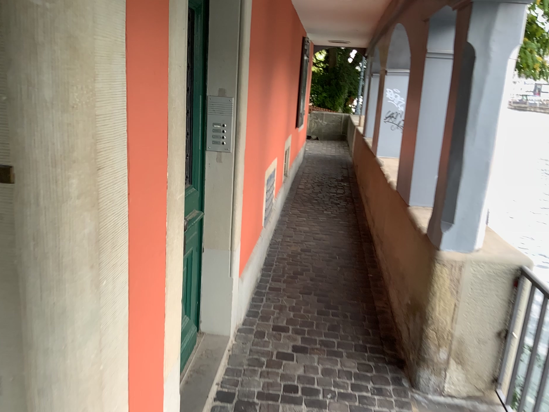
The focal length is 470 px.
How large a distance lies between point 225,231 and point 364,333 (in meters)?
1.09

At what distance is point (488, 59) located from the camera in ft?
6.68

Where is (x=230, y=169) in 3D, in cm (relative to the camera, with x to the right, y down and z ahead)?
(-24, -20, 254)

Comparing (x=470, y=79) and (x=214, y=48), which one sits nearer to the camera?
(x=470, y=79)

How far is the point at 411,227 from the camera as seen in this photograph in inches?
107

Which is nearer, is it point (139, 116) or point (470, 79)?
point (139, 116)

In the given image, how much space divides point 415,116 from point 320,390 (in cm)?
173

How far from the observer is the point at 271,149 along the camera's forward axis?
3.96 metres

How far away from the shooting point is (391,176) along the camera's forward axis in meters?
4.08

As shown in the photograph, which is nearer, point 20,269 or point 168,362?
point 20,269

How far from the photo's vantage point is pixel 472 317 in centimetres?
231

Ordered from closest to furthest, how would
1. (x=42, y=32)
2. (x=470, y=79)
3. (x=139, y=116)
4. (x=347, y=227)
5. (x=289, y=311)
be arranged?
(x=42, y=32)
(x=139, y=116)
(x=470, y=79)
(x=289, y=311)
(x=347, y=227)

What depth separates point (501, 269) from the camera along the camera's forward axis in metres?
2.23

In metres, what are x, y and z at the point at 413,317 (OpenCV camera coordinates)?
(0.73, 0.59, 2.50)

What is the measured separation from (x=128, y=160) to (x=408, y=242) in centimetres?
209

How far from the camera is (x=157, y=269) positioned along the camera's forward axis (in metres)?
1.25

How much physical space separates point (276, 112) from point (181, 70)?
2635 millimetres

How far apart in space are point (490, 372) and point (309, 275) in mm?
1559

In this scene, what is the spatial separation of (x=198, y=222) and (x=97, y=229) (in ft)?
5.20

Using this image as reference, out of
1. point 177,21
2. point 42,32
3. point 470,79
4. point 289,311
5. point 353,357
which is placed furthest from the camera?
point 289,311

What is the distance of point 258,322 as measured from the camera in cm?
292

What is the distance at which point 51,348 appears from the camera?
2.83 ft

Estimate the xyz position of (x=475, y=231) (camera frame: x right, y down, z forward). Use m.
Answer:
(0.96, 0.12, 2.27)
